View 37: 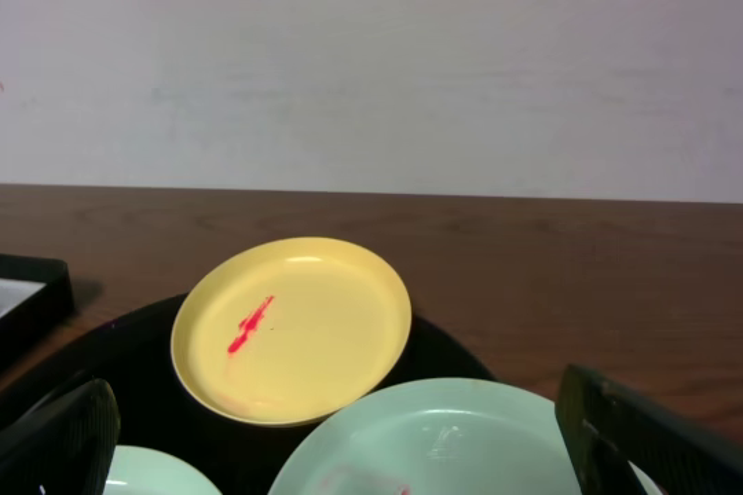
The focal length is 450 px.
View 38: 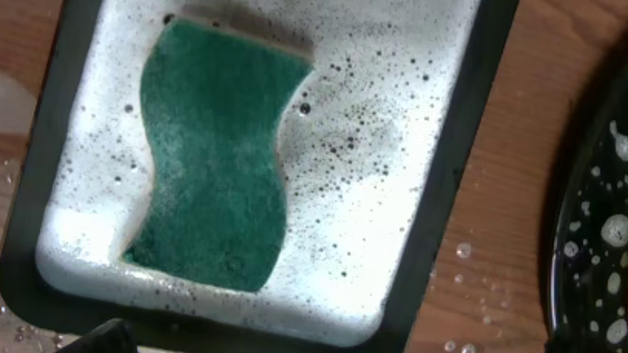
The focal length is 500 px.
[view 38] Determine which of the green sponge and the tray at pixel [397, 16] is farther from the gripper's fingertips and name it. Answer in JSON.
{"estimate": "tray"}
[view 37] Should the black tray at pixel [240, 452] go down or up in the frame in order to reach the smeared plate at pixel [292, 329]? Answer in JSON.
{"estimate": "up"}
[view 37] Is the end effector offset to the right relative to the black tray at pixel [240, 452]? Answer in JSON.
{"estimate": true}
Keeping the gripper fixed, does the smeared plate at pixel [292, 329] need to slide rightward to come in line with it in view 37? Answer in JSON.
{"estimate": true}
